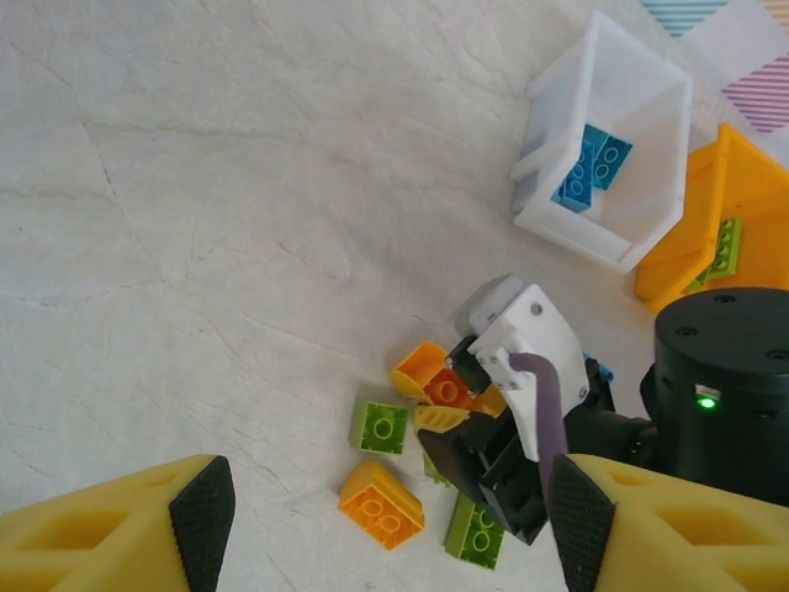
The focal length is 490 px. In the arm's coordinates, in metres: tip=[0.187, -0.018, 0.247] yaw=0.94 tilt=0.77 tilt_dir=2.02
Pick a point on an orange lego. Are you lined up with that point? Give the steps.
Orange lego: pixel (381, 503)
Where the gripper would land if it went straight down: (232, 423)
Error right in the image ≈ 0.089 m
Error up in the image ≈ -0.049 m
Image right, in the arm's axes = (cos(yaw), sin(yaw)) = (cos(0.94), sin(0.94)) = (0.590, 0.808)
Image up, in the arm's axes = (-sin(yaw), cos(yaw)) = (-0.808, 0.590)
Move = error right × image right + error up × image up = 0.089 × (0.590, 0.808) + (-0.049) × (-0.808, 0.590) = (0.092, 0.043) m
Goal = tip + move = (0.187, -0.018) + (0.092, 0.043) = (0.279, 0.025) m
Distance to move = √(0.092² + 0.043²) = 0.102 m
Lined up (within 0.02 m)? 0.102 ≥ 0.02, so no
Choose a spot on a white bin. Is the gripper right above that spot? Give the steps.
White bin: pixel (580, 228)
Where the gripper would land if it went straight down: (232, 423)
Error right in the image ≈ 0.255 m
Error up in the image ≈ 0.149 m
Image right, in the arm's axes = (cos(yaw), sin(yaw)) = (cos(0.94), sin(0.94)) = (0.590, 0.808)
Image up, in the arm's axes = (-sin(yaw), cos(yaw)) = (-0.808, 0.590)
Move = error right × image right + error up × image up = 0.255 × (0.590, 0.808) + 0.149 × (-0.808, 0.590) = (0.030, 0.294) m
Goal = tip + move = (0.187, -0.018) + (0.030, 0.294) = (0.217, 0.276) m
Distance to move = √(0.030² + 0.294²) = 0.296 m
Lined up (within 0.02 m)? 0.296 ≥ 0.02, so no
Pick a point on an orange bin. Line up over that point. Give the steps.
Orange bin: pixel (690, 247)
Where the gripper would land if it went straight down: (232, 423)
Error right in the image ≈ 0.357 m
Error up in the image ≈ 0.139 m
Image right, in the arm's axes = (cos(yaw), sin(yaw)) = (cos(0.94), sin(0.94)) = (0.590, 0.808)
Image up, in the arm's axes = (-sin(yaw), cos(yaw)) = (-0.808, 0.590)
Move = error right × image right + error up × image up = 0.357 × (0.590, 0.808) + 0.139 × (-0.808, 0.590) = (0.098, 0.370) m
Goal = tip + move = (0.187, -0.018) + (0.098, 0.370) = (0.285, 0.352) m
Distance to move = √(0.098² + 0.370²) = 0.383 m
Lined up before moving (within 0.02 m)? 0.383 ≥ 0.02, so no
